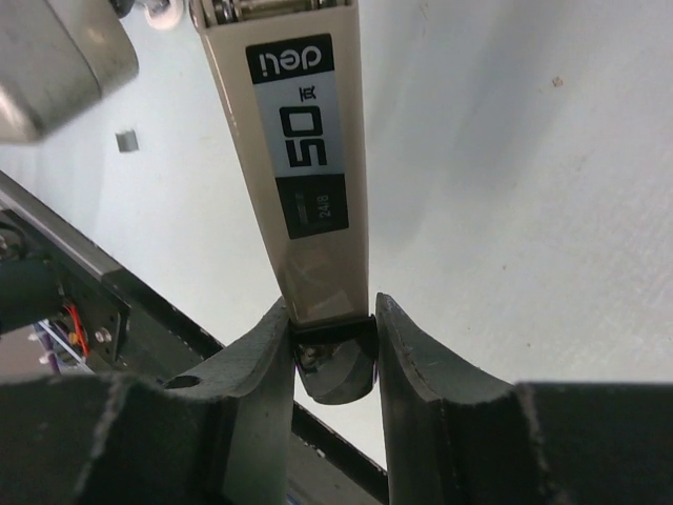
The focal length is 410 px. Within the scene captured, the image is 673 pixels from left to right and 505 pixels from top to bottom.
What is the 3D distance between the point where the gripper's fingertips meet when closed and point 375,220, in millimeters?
92

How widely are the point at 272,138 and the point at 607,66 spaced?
0.516 feet

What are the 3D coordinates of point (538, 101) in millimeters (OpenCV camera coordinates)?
(87, -68, 180)

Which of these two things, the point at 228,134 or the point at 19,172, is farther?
the point at 19,172

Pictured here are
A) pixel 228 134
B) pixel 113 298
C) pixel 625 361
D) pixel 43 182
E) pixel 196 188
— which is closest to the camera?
pixel 625 361

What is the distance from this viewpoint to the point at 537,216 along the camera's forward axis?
0.19 meters

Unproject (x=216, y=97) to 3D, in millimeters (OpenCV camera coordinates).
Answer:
(-81, -103, 266)

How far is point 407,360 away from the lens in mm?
86

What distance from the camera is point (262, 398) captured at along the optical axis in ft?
0.21

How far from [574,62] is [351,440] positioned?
0.818 feet

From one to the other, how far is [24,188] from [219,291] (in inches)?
10.75

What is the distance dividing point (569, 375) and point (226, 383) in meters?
0.19

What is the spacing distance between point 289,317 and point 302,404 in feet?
0.65

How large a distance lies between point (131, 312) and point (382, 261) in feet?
0.82

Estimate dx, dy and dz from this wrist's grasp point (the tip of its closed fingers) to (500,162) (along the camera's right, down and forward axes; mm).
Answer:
(76, -61, 44)

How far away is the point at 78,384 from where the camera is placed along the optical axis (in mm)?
34

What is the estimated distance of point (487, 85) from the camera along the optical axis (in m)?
0.19

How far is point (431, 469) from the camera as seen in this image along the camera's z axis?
0.06m

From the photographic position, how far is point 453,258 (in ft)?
0.71

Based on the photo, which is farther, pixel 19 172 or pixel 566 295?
pixel 19 172

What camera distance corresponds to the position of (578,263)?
187mm

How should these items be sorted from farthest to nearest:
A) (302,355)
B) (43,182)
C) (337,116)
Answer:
1. (43,182)
2. (302,355)
3. (337,116)

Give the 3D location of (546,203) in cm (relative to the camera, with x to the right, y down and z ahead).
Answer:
(9.4, -2.4, 18.8)

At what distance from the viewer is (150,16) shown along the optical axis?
275 millimetres

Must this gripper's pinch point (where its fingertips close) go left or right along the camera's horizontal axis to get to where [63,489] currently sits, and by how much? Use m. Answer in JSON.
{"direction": "left", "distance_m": 0.019}

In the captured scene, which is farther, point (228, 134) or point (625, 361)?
point (228, 134)

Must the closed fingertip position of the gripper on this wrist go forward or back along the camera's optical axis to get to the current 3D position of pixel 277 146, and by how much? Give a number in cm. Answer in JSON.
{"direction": "back", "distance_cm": 6.6}
